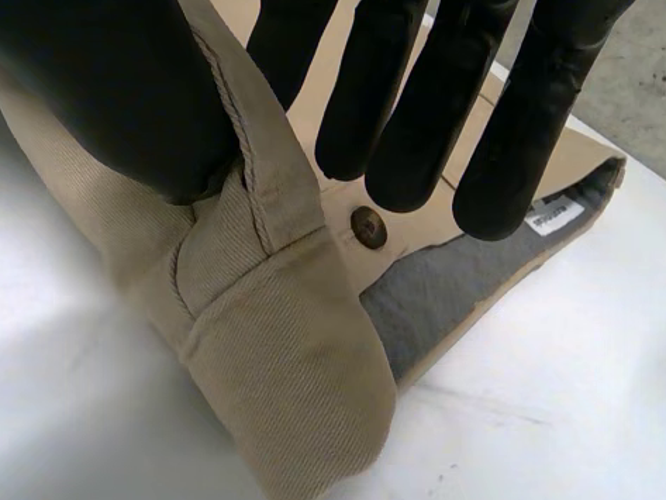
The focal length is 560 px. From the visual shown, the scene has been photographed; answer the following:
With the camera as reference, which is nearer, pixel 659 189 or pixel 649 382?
pixel 649 382

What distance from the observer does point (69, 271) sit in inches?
6.35

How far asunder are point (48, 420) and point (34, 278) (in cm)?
4.3

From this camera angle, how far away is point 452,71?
12.4 cm

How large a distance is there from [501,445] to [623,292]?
17.0 cm

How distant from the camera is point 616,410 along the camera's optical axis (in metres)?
0.23

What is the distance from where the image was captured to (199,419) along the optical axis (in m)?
0.15

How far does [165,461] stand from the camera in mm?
137

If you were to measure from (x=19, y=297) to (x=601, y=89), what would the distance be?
0.60 meters

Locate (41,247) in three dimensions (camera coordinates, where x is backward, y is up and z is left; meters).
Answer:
(-0.163, 0.001, 0.087)

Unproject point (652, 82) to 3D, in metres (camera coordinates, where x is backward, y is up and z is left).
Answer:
(-0.553, 0.168, -0.321)

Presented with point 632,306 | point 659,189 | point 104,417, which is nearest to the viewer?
point 104,417

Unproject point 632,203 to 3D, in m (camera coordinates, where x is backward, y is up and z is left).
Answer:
(-0.450, 0.038, -0.242)

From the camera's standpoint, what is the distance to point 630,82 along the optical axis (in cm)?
56.4

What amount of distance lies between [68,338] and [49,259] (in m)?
0.03

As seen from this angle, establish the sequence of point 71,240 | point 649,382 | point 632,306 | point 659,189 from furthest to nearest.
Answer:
point 659,189
point 632,306
point 649,382
point 71,240

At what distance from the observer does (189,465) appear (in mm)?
139

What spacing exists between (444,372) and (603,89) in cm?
49.6

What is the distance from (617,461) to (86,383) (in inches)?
7.35

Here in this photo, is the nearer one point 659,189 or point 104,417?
point 104,417

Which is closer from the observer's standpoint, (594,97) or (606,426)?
(606,426)

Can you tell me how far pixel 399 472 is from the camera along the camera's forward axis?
165 millimetres

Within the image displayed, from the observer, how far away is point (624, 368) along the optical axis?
0.26 m
